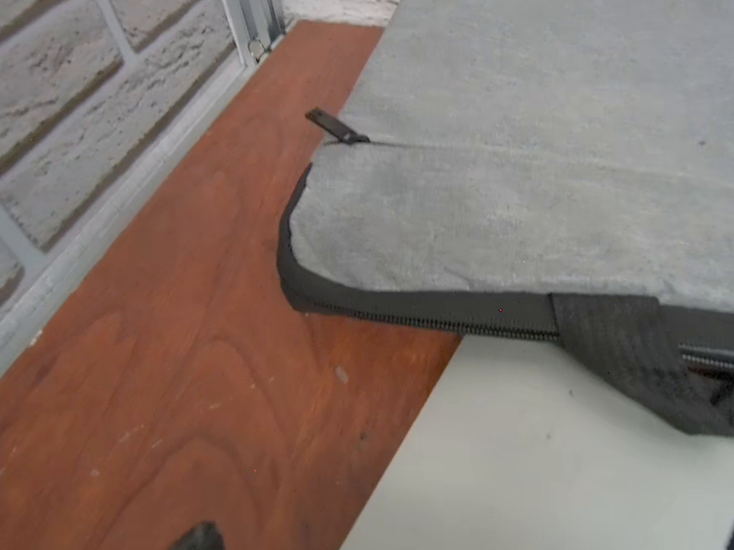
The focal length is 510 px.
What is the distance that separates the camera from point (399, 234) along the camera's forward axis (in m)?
0.202

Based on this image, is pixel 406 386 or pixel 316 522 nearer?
pixel 316 522

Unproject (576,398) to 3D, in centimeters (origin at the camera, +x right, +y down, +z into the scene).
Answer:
(7.5, 4.2, 17.5)

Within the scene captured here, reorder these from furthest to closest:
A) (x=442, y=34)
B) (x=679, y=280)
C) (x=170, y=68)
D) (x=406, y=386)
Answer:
(x=170, y=68) → (x=442, y=34) → (x=406, y=386) → (x=679, y=280)

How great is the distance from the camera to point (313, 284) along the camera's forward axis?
203 millimetres

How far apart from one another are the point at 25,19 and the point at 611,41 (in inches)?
12.42

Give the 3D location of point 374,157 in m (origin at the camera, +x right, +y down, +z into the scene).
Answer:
(0.005, -0.049, 0.231)

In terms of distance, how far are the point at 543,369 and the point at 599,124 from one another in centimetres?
12.0

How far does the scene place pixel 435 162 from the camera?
0.731 feet

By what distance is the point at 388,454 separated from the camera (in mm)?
189

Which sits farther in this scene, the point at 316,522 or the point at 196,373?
the point at 196,373

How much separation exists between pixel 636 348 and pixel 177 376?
0.177 m

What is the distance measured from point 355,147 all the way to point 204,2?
0.825ft

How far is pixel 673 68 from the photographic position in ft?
0.833

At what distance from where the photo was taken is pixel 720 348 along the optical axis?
0.491 ft

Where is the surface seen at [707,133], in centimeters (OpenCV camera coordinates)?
(16.4, -6.4, 21.5)

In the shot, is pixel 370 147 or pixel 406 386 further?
pixel 370 147

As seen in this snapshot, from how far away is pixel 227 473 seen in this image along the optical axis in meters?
0.200

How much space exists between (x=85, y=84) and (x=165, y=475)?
0.774 ft

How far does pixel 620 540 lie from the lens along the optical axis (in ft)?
0.479

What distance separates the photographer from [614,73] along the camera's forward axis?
10.06 inches

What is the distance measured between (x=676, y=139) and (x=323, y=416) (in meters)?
0.195

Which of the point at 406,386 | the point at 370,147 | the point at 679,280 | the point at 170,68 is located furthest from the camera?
the point at 170,68
